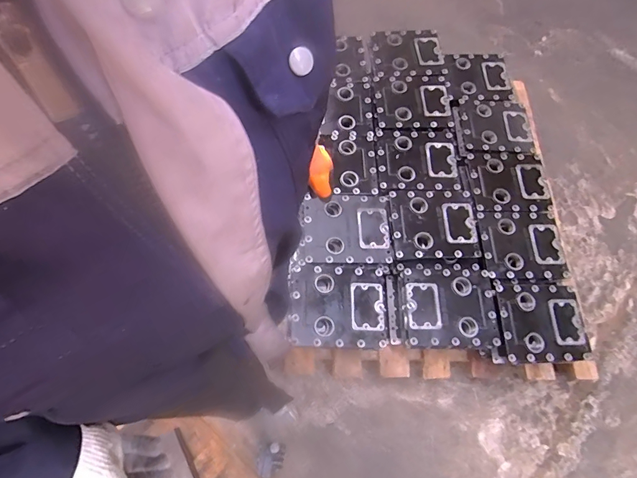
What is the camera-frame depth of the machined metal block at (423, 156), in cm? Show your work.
Edges: (376, 159), (457, 159)
Physical size across the view ≈ 26.0 cm
Apparent size = 457 - 376 = 81 px
Focal length ≈ 370 px
Depth = focal length · physical size / apparent size = 370 · 26.0 / 81 = 118.8 cm
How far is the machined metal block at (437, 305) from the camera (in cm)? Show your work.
Edges: (388, 312), (497, 312)
Physical size across the view ≈ 32.0 cm
Apparent size = 497 - 388 = 109 px
Depth = focal length · physical size / apparent size = 370 · 32.0 / 109 = 108.6 cm
